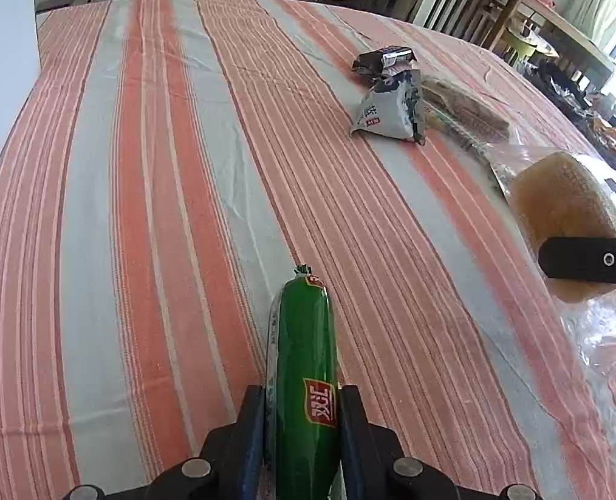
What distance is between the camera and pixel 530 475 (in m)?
0.13

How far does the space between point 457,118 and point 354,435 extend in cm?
30.7

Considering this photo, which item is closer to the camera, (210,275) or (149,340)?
(149,340)

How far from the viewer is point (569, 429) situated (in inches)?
6.02

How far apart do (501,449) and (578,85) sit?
0.99 metres

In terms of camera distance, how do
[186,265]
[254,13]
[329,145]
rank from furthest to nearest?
[254,13]
[329,145]
[186,265]

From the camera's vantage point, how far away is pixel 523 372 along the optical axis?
168 mm

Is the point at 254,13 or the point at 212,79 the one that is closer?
the point at 212,79

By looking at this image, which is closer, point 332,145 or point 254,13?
point 332,145

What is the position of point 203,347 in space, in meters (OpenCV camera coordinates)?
(-0.040, 0.037, 0.135)

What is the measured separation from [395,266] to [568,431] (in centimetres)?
13.9

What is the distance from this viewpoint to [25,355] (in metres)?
0.11

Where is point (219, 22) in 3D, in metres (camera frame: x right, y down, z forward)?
(-0.090, -0.244, 0.336)

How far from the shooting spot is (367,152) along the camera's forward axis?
240 millimetres

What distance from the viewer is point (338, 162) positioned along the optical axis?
0.737ft

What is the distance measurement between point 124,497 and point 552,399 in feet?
0.67

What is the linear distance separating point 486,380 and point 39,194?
0.804 feet

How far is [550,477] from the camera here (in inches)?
5.26

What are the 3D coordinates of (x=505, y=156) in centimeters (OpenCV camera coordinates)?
(18.3, -9.3, 30.9)

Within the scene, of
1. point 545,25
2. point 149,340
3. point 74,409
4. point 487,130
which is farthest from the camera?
point 545,25

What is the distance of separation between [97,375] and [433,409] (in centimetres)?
13.7

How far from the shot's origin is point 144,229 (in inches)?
6.31

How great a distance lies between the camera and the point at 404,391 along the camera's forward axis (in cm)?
14.5
